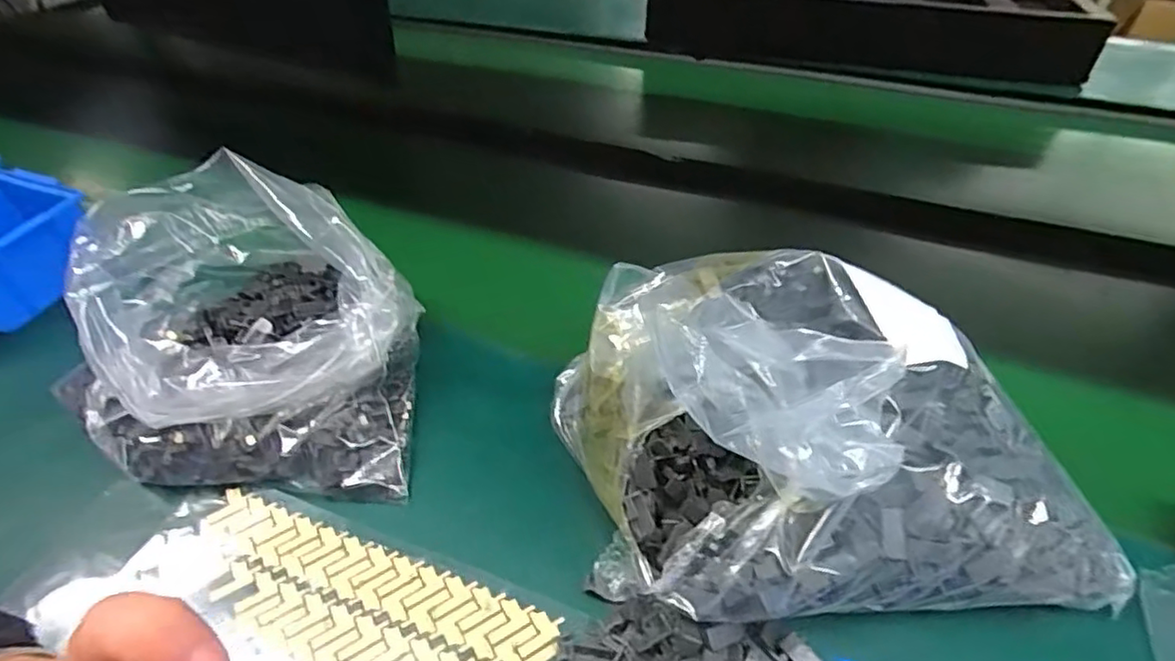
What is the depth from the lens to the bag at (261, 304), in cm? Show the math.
Edges: (67, 306), (422, 306)
Actual span across the line of sight ≈ 22.5 cm
Apparent span = 422 − 67 = 355 px
Focal length ≈ 620 px
Depth = focal length × actual span ÷ apparent span = 620 × 22.5 ÷ 355 = 39.3 cm
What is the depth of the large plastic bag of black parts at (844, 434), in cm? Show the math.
Edges: (585, 581), (1135, 570)
Actual span across the line of sight ≈ 28.5 cm
Apparent span = √((1135 − 585)² + (581 − 570)²) = 550 px
Depth = focal length × actual span ÷ apparent span = 620 × 28.5 ÷ 550 = 32.1 cm
